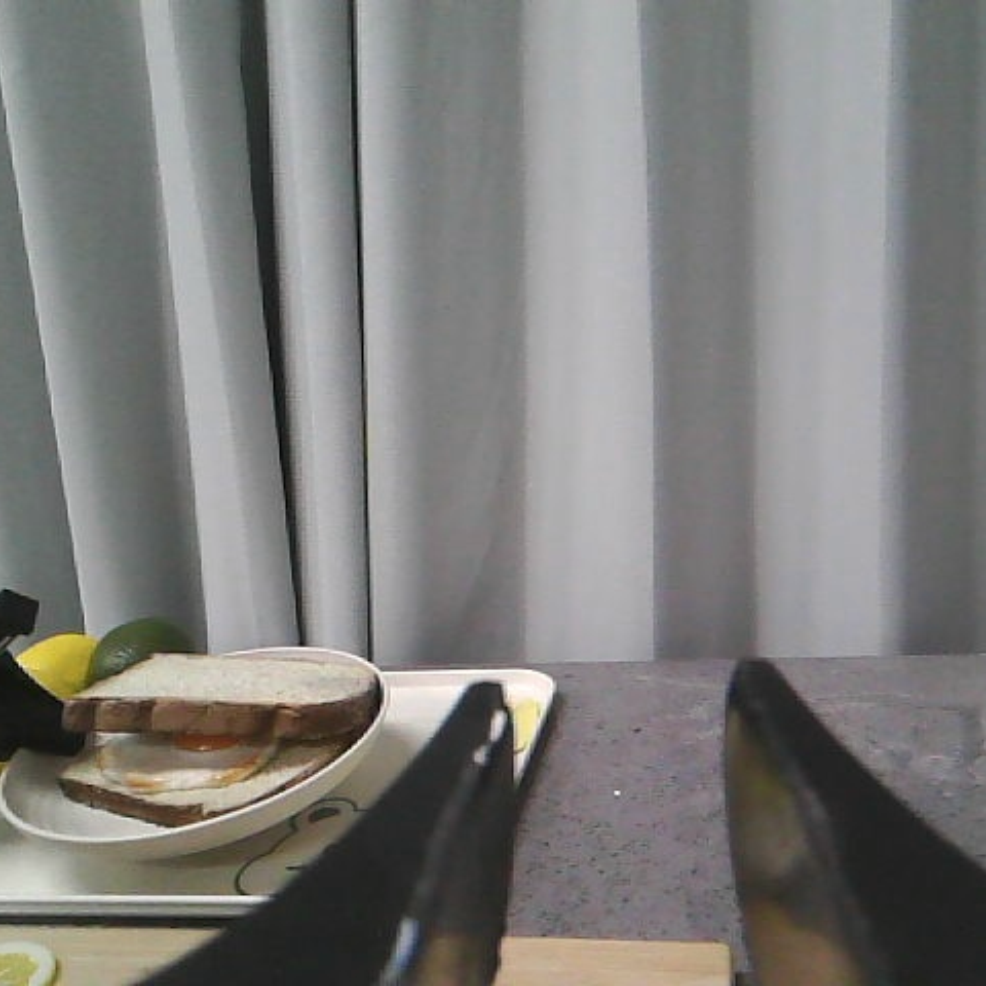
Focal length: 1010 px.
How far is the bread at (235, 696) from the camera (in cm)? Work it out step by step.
Actual span ≈ 15.4 cm
Edges: (83, 691), (377, 701)
Apparent span = sqrt((377 - 83)^2 + (701 - 691)^2) = 294 px
Distance = focal length * actual span / apparent span = 1010 * 15.4 / 294 = 52.9 cm
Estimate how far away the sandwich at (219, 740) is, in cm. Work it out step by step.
Actual span ≈ 14.2 cm
Edges: (88, 736), (349, 745)
Apparent span = sqrt((349 - 88)^2 + (745 - 736)^2) = 261 px
Distance = focal length * actual span / apparent span = 1010 * 14.2 / 261 = 55.0 cm
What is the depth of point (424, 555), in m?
0.78
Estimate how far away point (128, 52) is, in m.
0.75
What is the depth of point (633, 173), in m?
0.70
